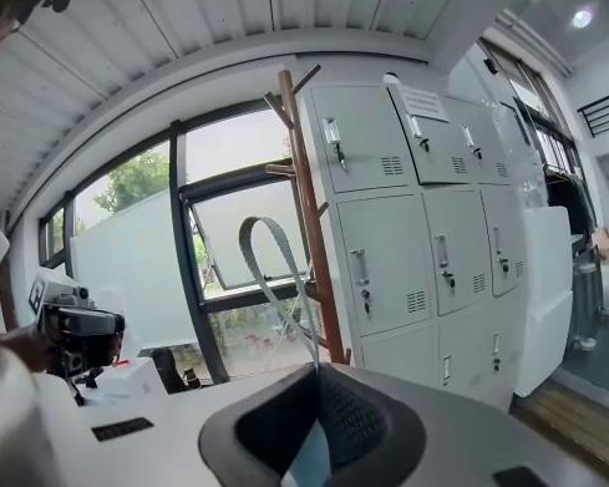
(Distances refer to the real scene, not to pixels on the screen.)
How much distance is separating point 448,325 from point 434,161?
601mm

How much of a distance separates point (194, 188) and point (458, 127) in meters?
1.601

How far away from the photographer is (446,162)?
575 millimetres

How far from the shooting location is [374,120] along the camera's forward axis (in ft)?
1.957

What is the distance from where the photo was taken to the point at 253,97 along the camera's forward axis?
55.40 inches

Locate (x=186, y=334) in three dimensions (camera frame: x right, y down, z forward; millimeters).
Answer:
(-920, 669, 1211)

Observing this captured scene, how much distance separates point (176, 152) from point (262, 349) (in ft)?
5.658

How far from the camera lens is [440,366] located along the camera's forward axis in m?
0.519

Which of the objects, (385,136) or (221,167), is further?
(221,167)

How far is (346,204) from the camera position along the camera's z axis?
1.866ft

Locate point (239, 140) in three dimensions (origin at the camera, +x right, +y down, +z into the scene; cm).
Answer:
(-53.1, -85.6, 144.4)

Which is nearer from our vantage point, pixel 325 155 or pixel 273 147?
pixel 325 155

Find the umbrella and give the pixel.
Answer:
(303,473)

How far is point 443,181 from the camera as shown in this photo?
56.9cm

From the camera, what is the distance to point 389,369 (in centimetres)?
52.1

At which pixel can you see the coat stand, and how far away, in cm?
(308,211), 40.0 cm

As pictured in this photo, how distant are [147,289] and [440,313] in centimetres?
190.6

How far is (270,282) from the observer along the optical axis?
4.952 feet
